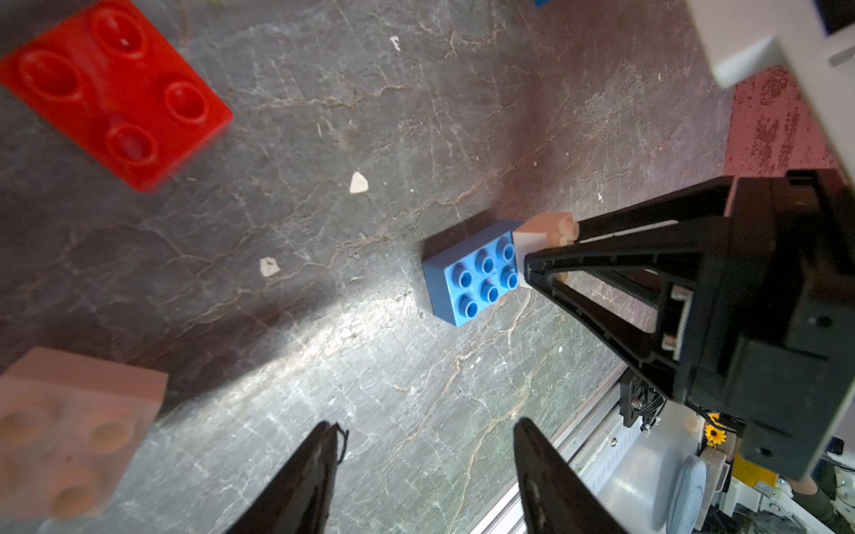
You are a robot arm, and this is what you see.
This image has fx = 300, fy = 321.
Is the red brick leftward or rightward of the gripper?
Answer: left
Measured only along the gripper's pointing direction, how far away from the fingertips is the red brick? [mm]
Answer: 18 mm
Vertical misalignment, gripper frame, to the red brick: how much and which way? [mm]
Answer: up 90 mm
